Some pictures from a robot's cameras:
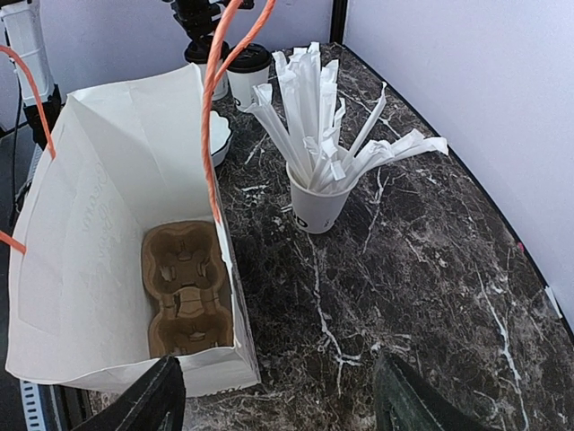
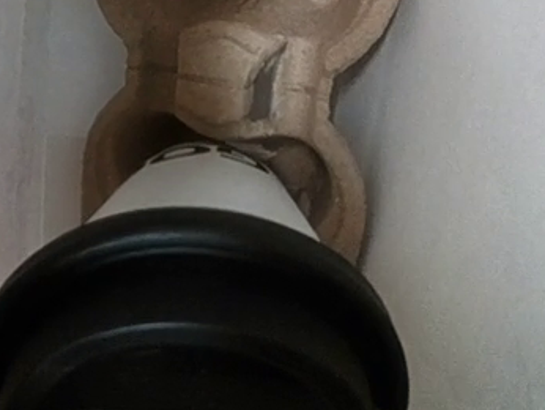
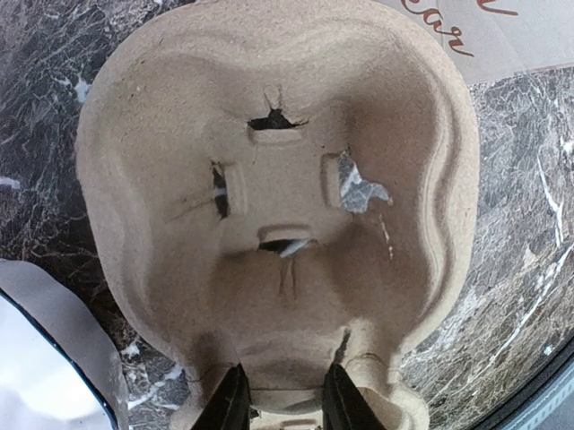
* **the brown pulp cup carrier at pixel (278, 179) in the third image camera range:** 11 cm.
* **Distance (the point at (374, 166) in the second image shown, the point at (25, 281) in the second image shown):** 15 cm.
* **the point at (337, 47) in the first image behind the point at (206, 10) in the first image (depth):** 32 cm.
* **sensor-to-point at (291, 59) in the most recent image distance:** 7 cm.
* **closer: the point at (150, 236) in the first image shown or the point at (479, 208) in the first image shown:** The point at (150, 236) in the first image shown.
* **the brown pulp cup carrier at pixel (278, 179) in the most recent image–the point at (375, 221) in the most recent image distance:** 4 cm.
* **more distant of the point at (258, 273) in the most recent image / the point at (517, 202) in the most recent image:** The point at (517, 202) in the most recent image.
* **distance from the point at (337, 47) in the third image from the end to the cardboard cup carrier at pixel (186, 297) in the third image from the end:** 74 cm.
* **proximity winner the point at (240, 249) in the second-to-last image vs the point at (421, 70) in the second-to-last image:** The point at (240, 249) in the second-to-last image.
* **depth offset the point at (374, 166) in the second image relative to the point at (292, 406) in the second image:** 13 cm.
